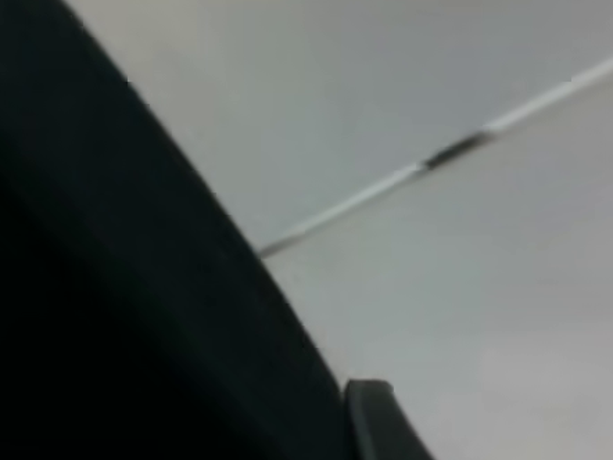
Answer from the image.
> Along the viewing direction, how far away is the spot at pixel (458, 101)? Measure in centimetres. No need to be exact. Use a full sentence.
The distance from the camera to the spot at pixel (458, 101) is 40 cm.
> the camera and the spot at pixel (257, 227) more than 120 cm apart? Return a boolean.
False
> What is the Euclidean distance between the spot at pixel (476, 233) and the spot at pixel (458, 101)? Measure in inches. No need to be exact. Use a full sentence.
The vector from the spot at pixel (476, 233) to the spot at pixel (458, 101) has a length of 3 in.
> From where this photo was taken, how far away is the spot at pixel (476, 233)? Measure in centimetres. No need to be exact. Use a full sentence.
The distance between the lens and the spot at pixel (476, 233) is 43 cm.
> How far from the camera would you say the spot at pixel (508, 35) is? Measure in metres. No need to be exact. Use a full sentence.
From where the picture was taken, the spot at pixel (508, 35) is about 0.37 m away.
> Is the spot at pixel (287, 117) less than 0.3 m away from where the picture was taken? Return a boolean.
False
